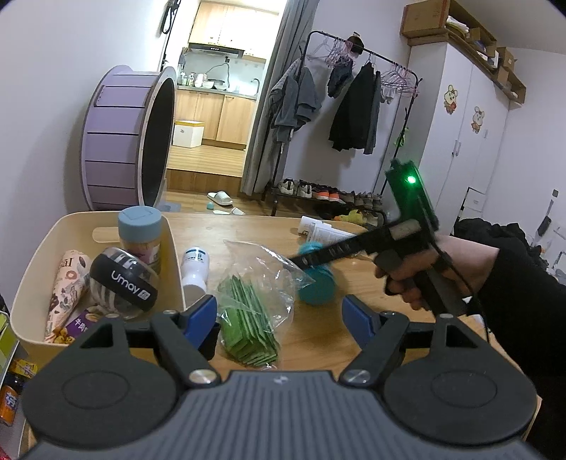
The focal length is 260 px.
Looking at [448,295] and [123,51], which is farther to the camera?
[123,51]

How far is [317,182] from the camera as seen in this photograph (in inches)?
87.54

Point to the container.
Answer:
[170,248]

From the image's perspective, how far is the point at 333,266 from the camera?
16.45 inches

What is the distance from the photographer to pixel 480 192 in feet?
6.948

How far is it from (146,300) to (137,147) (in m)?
0.880

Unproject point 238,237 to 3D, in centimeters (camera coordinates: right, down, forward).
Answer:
(-6.9, 0.0, 43.7)

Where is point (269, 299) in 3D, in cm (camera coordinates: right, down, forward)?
(-1.0, 6.0, 24.8)

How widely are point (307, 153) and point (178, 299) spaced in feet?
6.812

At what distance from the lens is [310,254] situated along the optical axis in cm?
29.3

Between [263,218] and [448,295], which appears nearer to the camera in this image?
[448,295]

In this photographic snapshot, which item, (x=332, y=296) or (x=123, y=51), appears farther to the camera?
(x=123, y=51)

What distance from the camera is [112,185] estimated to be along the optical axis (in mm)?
916

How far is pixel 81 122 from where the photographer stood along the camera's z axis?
2.924 feet

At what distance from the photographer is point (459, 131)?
177.8cm

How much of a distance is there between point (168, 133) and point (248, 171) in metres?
0.721

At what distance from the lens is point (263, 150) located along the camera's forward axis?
6.432 ft

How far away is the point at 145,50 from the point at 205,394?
7.220ft
